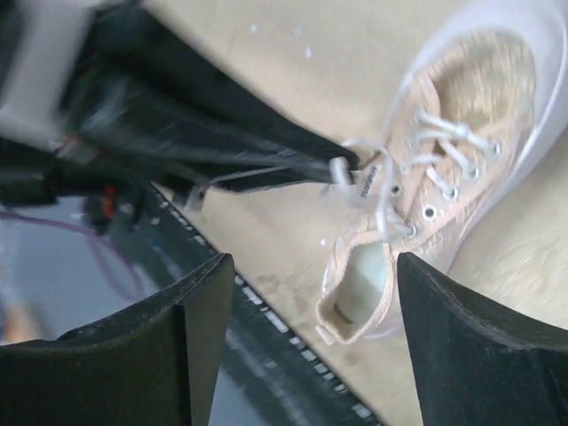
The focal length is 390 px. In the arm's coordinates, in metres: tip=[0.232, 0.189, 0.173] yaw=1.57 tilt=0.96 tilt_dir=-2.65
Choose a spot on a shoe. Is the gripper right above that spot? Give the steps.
Shoe: pixel (495, 82)
Where the gripper would land: (407, 232)
Offset right in the picture ≈ 0.043 m
Offset up in the picture ≈ 0.085 m
Picture right, in the arm's axes = (cos(yaw), sin(yaw)) = (cos(1.57), sin(1.57)) = (0.001, 1.000)
Picture up, in the arm's axes = (-sin(yaw), cos(yaw)) = (-1.000, 0.001)
Move = offset right · picture right + offset up · picture up = 0.043 · (0.001, 1.000) + 0.085 · (-1.000, 0.001) = (-0.085, 0.043) m
Goal = tip + move = (0.232, 0.189) + (-0.085, 0.043) = (0.147, 0.232) m
Distance to move = √((-0.085)² + 0.043²) = 0.095 m
Lined up (within 0.02 m)? 0.095 ≥ 0.02, so no
